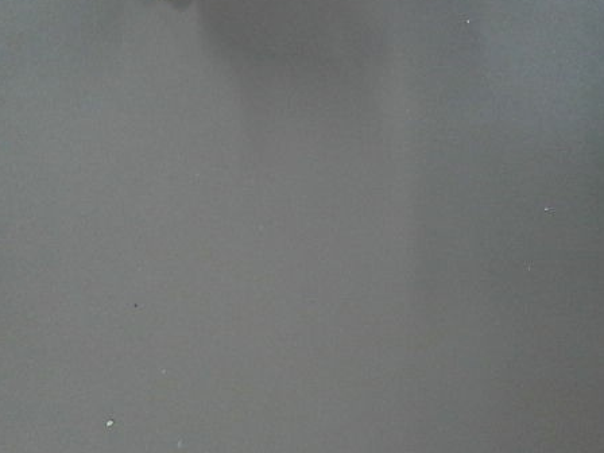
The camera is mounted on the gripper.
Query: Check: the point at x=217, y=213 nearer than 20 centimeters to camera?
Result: No.
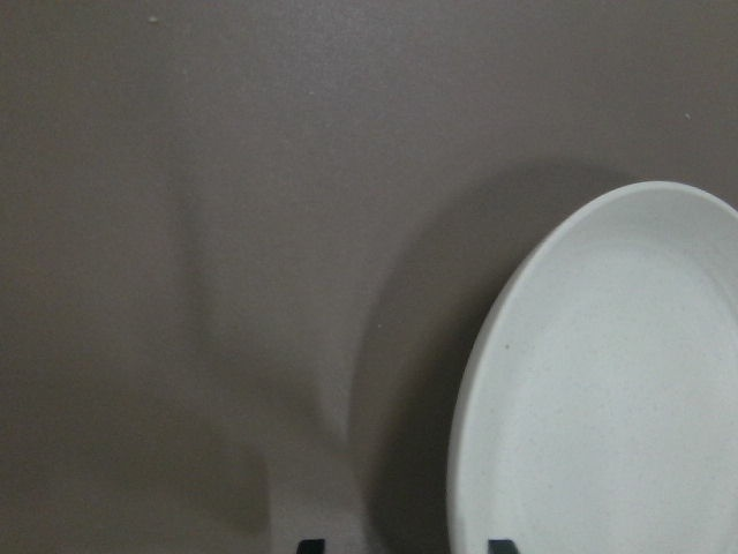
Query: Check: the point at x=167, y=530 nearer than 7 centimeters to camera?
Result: No.
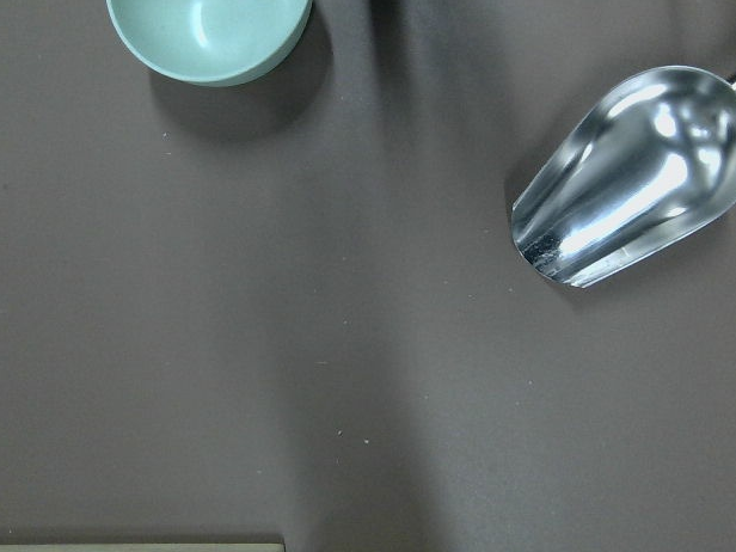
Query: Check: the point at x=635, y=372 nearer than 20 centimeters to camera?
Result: No.
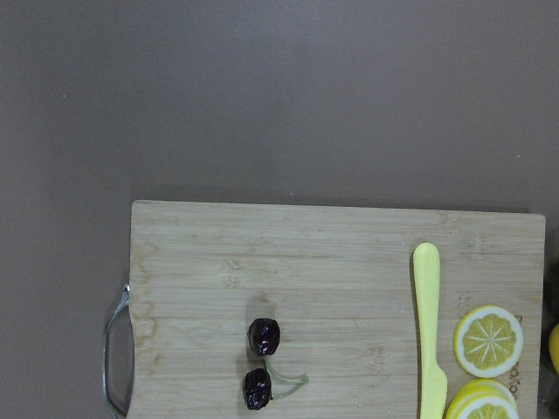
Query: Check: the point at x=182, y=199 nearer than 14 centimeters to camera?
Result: No.
